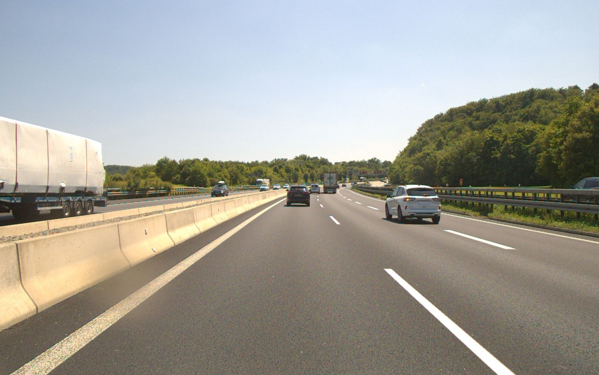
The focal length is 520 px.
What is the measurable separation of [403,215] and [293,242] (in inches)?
394

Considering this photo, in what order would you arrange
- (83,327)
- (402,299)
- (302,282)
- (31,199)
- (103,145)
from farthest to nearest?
(103,145) > (31,199) > (302,282) > (402,299) > (83,327)

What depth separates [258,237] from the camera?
1553cm

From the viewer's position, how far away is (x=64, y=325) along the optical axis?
5.80 m

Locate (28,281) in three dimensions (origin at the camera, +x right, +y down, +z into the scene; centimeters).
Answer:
(-323, 107, 627)

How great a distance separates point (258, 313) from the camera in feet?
20.7

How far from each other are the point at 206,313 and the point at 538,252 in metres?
9.17

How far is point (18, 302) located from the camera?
5.86m

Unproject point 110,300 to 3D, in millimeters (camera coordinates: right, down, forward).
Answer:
(-2504, 1422, 6965)

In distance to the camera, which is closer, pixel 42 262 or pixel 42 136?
pixel 42 262

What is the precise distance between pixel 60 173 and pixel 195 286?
19.3 meters

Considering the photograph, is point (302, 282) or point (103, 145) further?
point (103, 145)

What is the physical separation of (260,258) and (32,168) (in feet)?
49.3

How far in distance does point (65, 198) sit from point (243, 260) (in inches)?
702

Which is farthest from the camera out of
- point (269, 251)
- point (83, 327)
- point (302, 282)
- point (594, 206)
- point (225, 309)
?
point (594, 206)

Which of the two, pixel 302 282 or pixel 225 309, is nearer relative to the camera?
pixel 225 309

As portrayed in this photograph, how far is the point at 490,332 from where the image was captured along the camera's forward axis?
18.0ft

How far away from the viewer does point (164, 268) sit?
31.4 ft

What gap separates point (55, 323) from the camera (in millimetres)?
5820

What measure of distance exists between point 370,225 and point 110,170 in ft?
57.9

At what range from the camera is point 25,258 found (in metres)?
6.25

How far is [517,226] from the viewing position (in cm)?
2140

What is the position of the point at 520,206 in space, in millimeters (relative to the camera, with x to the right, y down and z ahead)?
(11836, 973, 27757)
